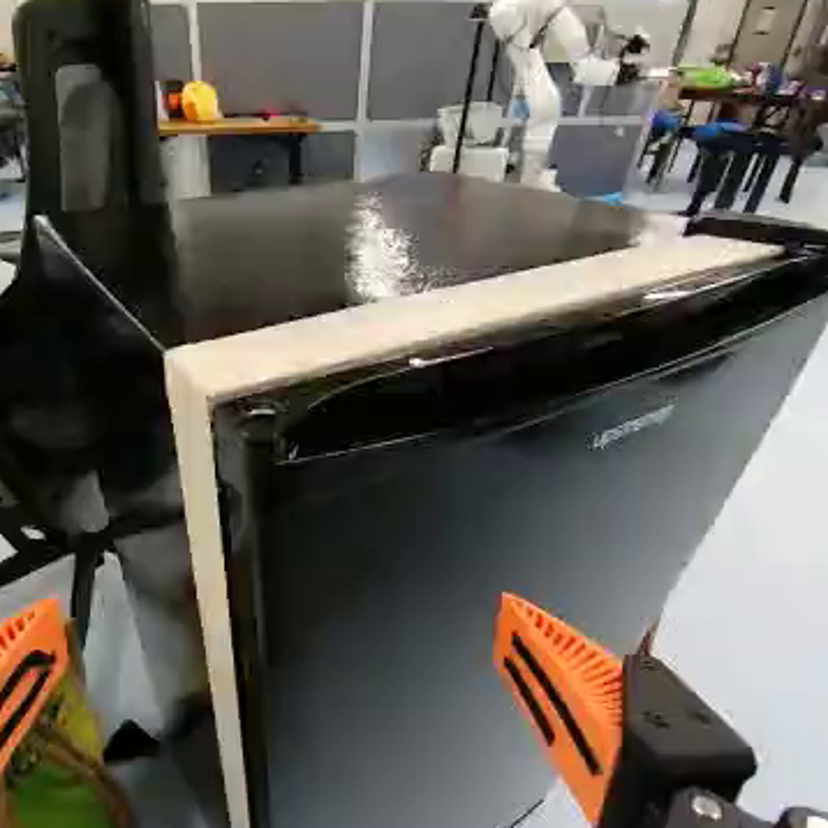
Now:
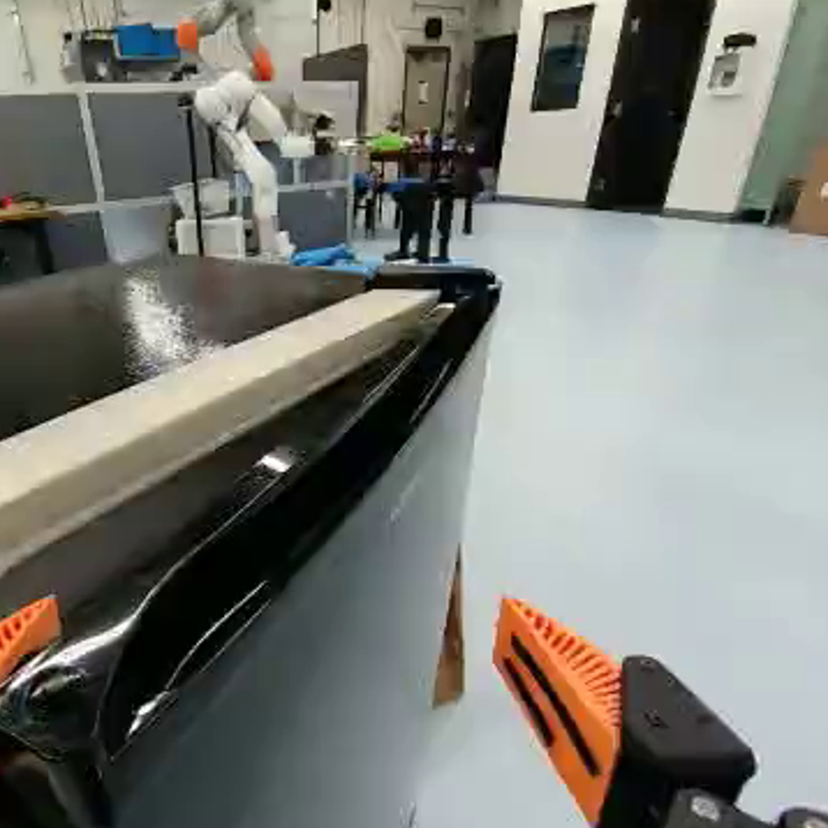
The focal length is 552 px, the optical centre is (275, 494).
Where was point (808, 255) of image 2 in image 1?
out of view
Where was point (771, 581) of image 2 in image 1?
out of view
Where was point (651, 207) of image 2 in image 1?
out of view
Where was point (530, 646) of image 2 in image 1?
on the gripper
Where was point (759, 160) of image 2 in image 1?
out of view
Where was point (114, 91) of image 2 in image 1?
out of view
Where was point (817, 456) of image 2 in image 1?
out of view
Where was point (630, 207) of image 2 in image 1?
out of view
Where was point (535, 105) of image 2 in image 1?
out of view
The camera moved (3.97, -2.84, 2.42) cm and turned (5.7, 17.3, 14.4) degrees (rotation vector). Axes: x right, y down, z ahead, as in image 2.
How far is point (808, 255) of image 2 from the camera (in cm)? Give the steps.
Match in image 1: out of view, so can't triangulate
Depth by eye ≈ 408.3 cm
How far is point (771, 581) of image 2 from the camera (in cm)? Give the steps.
Match in image 1: out of view, so can't triangulate
Depth by eye ≈ 124.9 cm
